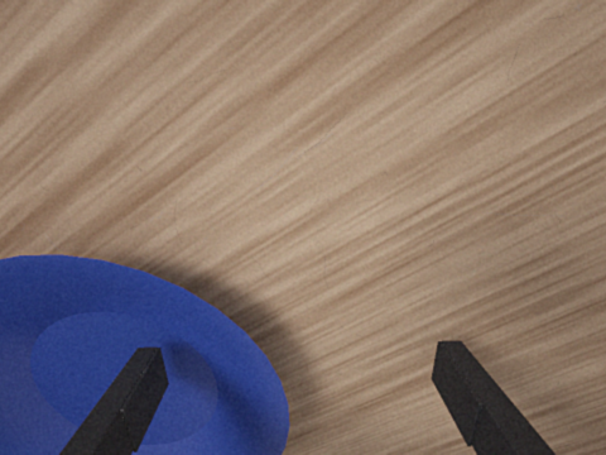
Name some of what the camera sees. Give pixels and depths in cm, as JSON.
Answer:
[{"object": "plate", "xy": [67, 344], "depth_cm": 11.8}]

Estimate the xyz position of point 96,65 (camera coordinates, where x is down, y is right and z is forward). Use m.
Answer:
(-0.048, -0.061, 0.082)

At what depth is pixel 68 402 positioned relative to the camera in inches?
5.18

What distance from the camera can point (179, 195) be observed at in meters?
0.10

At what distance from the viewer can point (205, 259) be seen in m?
0.11

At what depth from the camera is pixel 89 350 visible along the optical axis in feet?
0.39

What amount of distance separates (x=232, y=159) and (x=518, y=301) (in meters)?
0.12

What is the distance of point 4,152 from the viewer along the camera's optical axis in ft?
0.30

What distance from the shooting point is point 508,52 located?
0.276 feet

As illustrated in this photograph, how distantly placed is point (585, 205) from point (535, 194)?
18mm

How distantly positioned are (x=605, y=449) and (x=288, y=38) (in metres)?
0.24

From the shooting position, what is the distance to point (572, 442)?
0.496 feet

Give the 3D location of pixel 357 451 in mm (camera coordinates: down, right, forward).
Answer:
(118, 28, 153)

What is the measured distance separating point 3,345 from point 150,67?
126 millimetres

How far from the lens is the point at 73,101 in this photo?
0.282 feet

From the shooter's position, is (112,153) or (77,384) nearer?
(112,153)

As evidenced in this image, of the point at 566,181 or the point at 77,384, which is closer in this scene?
the point at 566,181
